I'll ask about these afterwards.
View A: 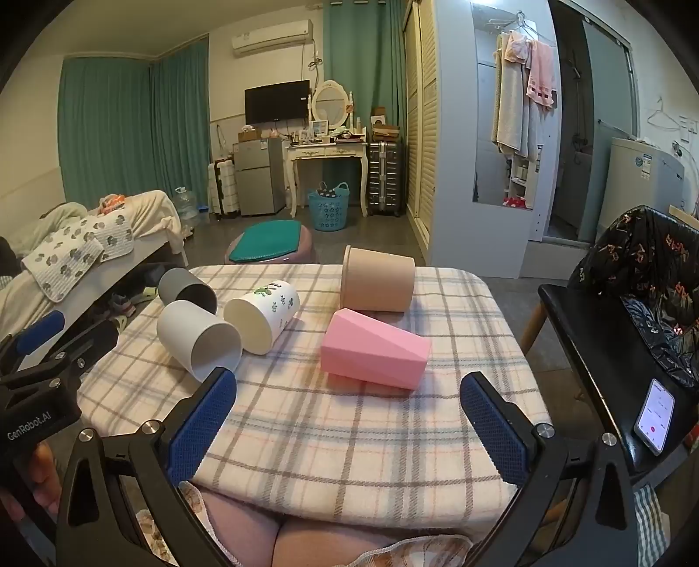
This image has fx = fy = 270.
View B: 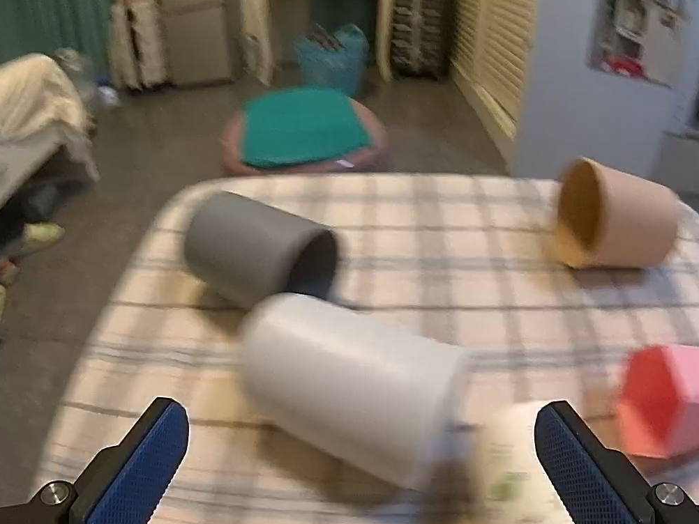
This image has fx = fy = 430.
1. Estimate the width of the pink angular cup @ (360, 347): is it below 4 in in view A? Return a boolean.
True
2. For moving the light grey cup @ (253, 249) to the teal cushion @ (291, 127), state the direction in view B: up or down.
Up.
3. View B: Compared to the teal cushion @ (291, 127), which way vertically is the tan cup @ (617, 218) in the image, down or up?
Down.
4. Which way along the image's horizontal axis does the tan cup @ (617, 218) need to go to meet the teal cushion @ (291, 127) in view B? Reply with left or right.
Left.
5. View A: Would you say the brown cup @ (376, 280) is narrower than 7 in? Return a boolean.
True
